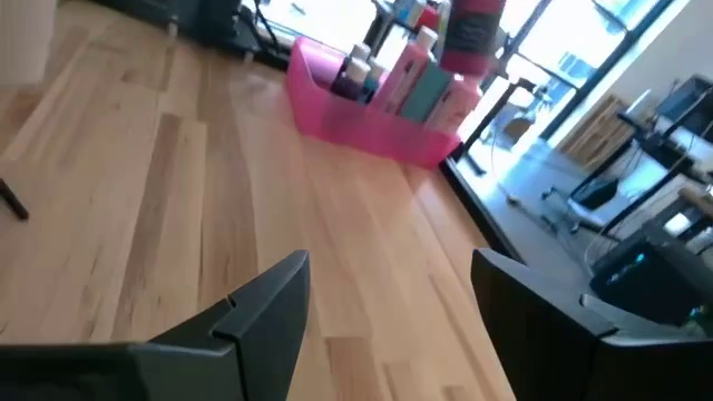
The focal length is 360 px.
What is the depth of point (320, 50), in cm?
57.4
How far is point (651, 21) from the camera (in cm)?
360.2
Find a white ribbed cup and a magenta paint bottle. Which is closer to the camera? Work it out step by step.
White ribbed cup: pixel (20, 33), depth ≈ 28.3 cm
Magenta paint bottle: pixel (474, 21), depth ≈ 20.9 cm
Comparison: 20.9 < 28.3
Closer: magenta paint bottle
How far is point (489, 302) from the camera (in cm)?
9.3
